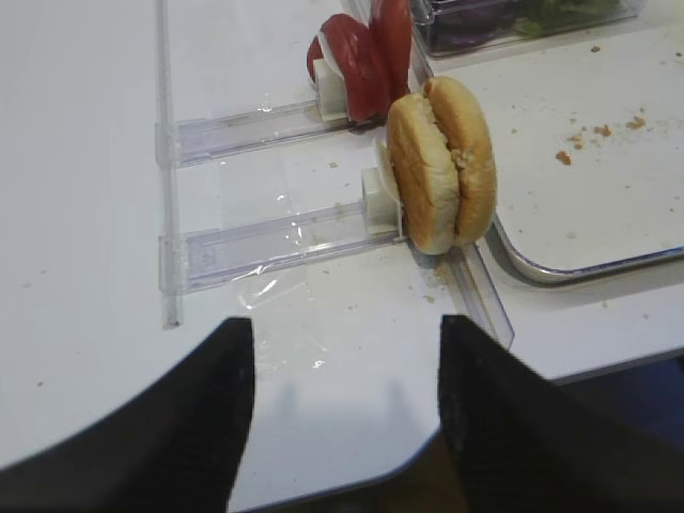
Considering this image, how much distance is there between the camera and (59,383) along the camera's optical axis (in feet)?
0.948

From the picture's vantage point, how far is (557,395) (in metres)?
0.082

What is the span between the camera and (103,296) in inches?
12.48

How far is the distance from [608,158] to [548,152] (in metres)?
0.038

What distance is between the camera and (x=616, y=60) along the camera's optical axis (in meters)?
0.398

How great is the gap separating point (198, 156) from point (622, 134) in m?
0.293

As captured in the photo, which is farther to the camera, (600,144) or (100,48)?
(100,48)

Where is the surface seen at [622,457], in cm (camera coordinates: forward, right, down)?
(6.3, 3.3, 2.7)

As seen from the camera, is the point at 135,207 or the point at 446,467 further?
the point at 135,207

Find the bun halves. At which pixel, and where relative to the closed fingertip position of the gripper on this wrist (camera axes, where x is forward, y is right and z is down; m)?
(440, 165), offset (0.128, 0.045, -0.060)

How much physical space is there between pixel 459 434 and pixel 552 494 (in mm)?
44

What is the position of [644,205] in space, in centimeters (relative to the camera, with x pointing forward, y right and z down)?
(32.5, 18.6, -1.6)

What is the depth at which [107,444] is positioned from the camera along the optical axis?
6.8 cm

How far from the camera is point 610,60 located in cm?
39.8

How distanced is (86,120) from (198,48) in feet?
0.356

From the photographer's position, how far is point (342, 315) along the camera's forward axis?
0.300 m

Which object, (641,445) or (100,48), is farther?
(100,48)

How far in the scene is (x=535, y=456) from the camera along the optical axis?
0.219 feet
